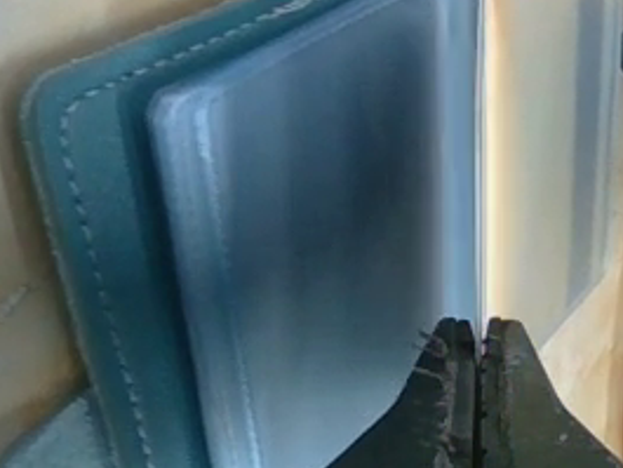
The range from the camera to the spot at pixel (17,201) is 12.0 centimetres.
The direct distance between the spot at pixel (478,24) and the spot at pixel (285,398) works out to 7.0 centimetres.
The spot at pixel (452,123) is at a depth of 17.2 centimetres.
A string stretched from the spot at pixel (10,344) to the spot at pixel (17,201) would measure 1.7 centimetres.
Measured point to point, the spot at pixel (306,466) and the spot at pixel (452,123) are 6.1 centimetres apart.
The distance from the camera to the spot at pixel (492,99) is 18.0 centimetres.
Relative to the camera, the spot at pixel (306,466) sits at a depth of 15.9 centimetres.
From where the picture was taken, the spot at pixel (478,24) is about 17.0 centimetres away.
